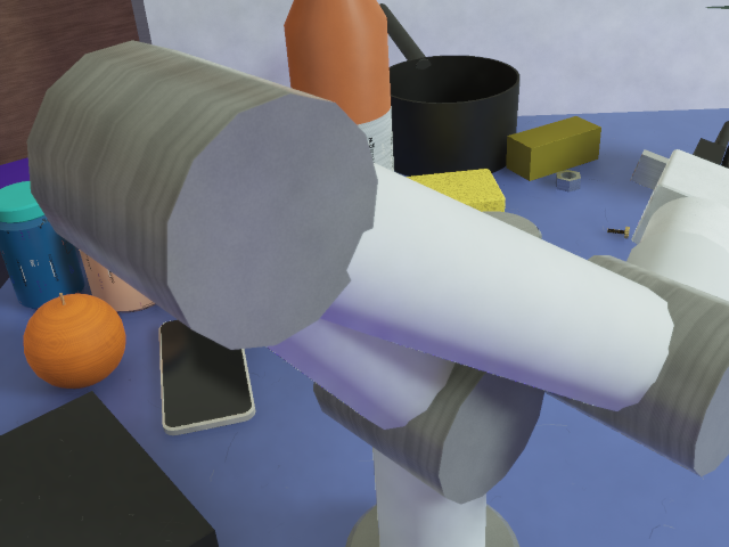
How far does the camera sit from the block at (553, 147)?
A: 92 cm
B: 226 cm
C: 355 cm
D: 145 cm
A: 92 cm
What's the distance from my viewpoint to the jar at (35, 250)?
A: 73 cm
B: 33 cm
A: 73 cm
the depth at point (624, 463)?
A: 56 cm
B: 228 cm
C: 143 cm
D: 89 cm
A: 56 cm
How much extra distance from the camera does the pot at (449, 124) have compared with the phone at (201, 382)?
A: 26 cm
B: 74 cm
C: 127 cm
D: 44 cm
A: 26 cm
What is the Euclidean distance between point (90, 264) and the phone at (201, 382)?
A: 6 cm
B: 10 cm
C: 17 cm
C: 17 cm
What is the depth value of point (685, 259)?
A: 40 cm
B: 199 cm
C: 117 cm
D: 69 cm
A: 40 cm
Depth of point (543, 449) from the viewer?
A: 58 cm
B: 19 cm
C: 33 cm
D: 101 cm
A: 58 cm
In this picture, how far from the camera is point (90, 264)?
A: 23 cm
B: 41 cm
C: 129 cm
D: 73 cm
D: 73 cm
